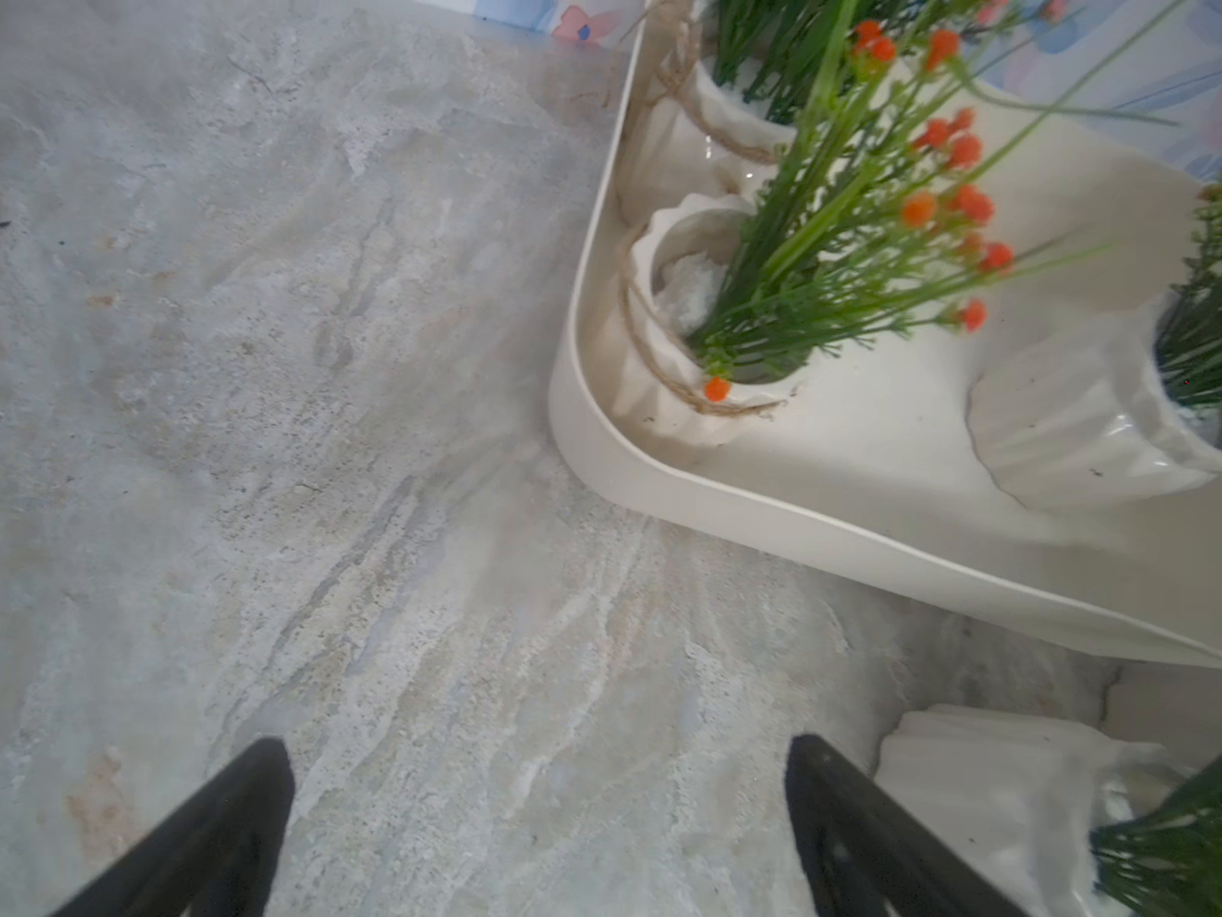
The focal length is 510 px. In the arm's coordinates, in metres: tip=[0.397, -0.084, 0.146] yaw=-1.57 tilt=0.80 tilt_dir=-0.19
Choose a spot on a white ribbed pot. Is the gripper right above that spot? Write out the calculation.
White ribbed pot: pixel (1081, 434)
Spot straight below the gripper: (481, 692)
Offset right in the picture ≈ 0.291 m
Offset up in the picture ≈ 0.111 m
Picture right, in the arm's axes = (cos(yaw), sin(yaw)) = (cos(-1.57), sin(-1.57)) = (0.001, -1.000)
Picture up, in the arm's axes = (-sin(yaw), cos(yaw)) = (1.000, 0.001)
Move = offset right × picture right + offset up × picture up = 0.291 × (0.001, -1.000) + 0.111 × (1.000, 0.001) = (0.111, -0.291) m
Goal = tip + move = (0.397, -0.084) + (0.111, -0.291) = (0.508, -0.375) m
Distance to move = √(0.111² + (-0.291)²) = 0.311 m
Lined up (within 0.02 m)? 0.311 ≥ 0.02, so no
